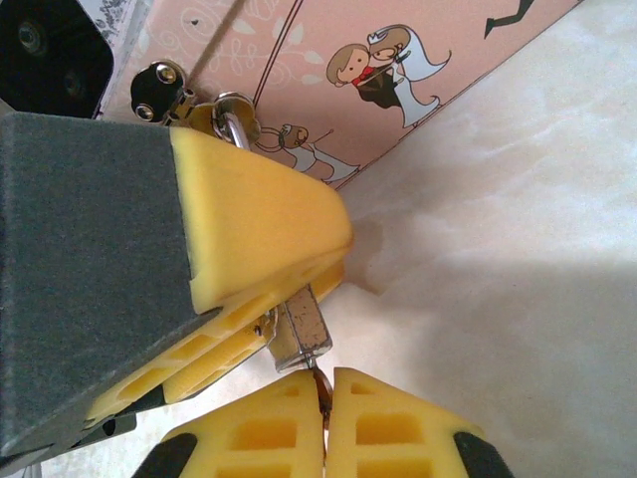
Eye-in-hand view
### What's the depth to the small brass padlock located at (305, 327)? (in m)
About 0.086m.

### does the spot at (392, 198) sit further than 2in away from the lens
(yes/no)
Yes.

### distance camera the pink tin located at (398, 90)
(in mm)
About 117mm.

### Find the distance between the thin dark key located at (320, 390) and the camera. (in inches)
About 3.1in.

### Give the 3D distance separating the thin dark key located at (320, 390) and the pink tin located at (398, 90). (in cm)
About 8.8cm.

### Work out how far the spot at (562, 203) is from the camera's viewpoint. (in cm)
About 9.0cm.

